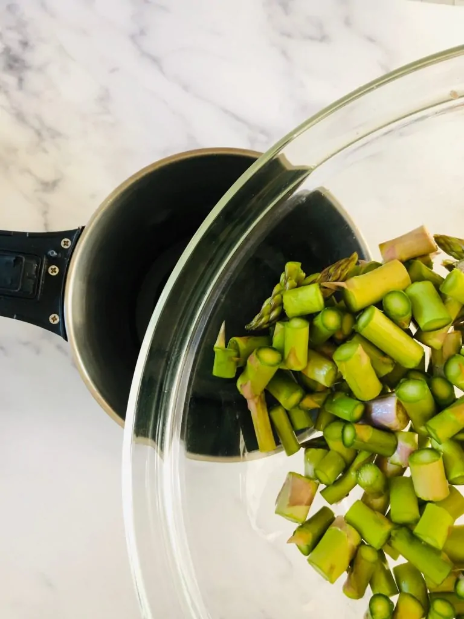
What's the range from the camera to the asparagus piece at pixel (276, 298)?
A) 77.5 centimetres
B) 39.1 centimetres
B) 39.1 centimetres

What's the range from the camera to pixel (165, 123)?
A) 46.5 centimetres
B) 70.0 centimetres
A) 46.5 centimetres

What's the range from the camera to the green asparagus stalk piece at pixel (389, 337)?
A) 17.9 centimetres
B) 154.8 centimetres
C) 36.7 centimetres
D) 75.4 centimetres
C) 36.7 centimetres

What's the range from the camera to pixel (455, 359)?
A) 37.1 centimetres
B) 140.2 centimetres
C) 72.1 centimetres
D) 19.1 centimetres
A) 37.1 centimetres

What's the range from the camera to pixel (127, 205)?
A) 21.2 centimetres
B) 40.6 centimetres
B) 40.6 centimetres

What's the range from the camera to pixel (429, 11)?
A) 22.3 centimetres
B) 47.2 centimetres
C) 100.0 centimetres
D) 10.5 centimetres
B) 47.2 centimetres

